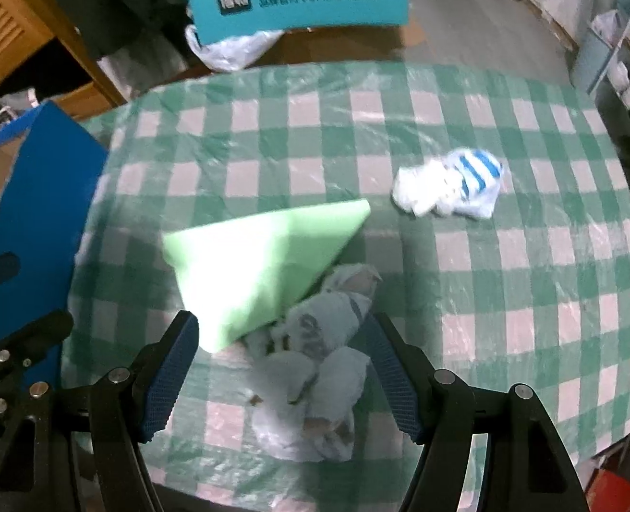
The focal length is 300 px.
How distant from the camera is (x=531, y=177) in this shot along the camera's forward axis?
0.22 metres

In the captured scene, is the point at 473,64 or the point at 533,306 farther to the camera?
the point at 473,64

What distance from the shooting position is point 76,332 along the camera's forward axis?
211mm

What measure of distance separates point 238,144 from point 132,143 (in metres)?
0.12

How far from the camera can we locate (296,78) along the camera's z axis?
0.834 feet

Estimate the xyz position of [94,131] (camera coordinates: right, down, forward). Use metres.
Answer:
(-0.286, -0.163, 0.283)

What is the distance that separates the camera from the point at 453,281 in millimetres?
214

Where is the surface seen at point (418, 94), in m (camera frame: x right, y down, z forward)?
(0.105, -0.152, 0.244)

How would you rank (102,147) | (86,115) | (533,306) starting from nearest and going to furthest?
(533,306) < (102,147) < (86,115)

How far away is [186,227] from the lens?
0.24 meters

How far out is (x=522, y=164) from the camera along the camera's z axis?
226 mm

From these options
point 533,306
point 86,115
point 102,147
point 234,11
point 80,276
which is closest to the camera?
point 533,306

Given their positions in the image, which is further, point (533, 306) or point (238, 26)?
point (238, 26)

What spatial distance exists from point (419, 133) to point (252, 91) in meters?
0.17

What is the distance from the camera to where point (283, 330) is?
0.618 feet

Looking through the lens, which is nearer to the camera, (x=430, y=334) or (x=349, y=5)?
(x=430, y=334)

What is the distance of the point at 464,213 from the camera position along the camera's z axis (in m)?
0.21

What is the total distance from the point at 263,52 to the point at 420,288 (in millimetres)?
423

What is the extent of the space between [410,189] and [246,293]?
145mm

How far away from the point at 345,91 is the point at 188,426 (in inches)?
12.71

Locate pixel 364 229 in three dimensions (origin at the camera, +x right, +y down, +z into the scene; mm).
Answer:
(39, -21, 232)

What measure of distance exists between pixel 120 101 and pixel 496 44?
4.331 ft

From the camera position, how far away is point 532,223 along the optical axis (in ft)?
0.70
